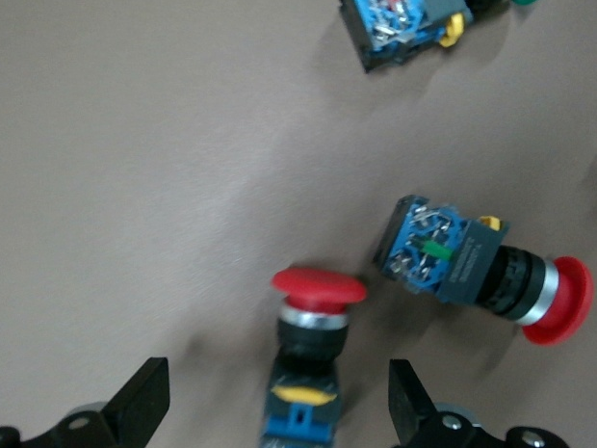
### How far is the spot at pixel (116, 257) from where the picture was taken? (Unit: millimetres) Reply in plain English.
From the viewpoint of this photo, the spot at pixel (116, 257) is 173 mm away.

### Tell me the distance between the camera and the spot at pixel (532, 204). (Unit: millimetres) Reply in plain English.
The depth of the spot at pixel (532, 204) is 167 mm.

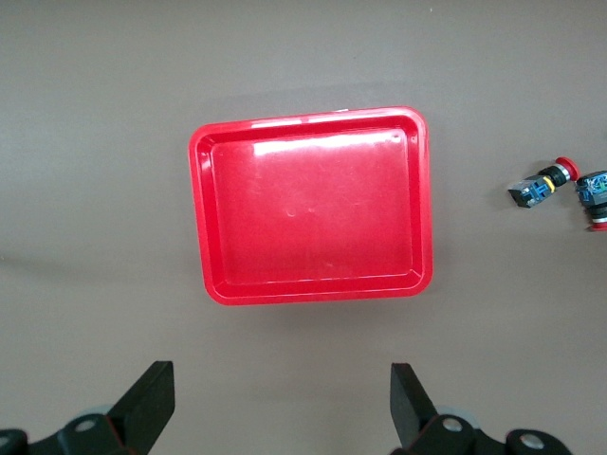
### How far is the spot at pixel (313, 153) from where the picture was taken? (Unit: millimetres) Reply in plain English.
From the viewpoint of this photo, the spot at pixel (313, 153) is 529 mm away.

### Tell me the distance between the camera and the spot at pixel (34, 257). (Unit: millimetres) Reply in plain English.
The depth of the spot at pixel (34, 257) is 590 mm.

